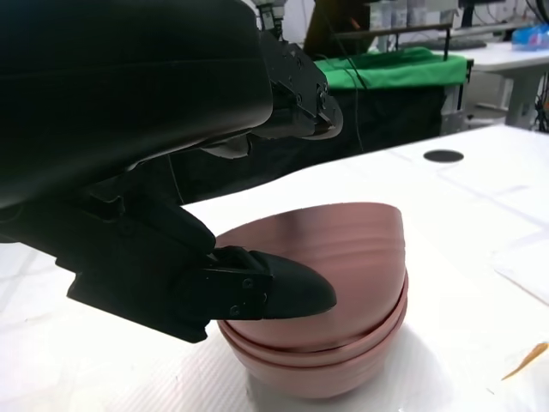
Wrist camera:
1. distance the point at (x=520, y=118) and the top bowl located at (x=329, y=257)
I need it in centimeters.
135.2cm
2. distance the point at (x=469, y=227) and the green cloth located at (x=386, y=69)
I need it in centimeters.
62.0cm
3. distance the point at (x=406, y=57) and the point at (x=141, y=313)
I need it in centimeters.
108.3cm
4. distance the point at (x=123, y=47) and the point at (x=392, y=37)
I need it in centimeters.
119.6cm
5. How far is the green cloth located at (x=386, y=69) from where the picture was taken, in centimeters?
85.8cm
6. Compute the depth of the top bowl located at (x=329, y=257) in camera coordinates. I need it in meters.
0.150m
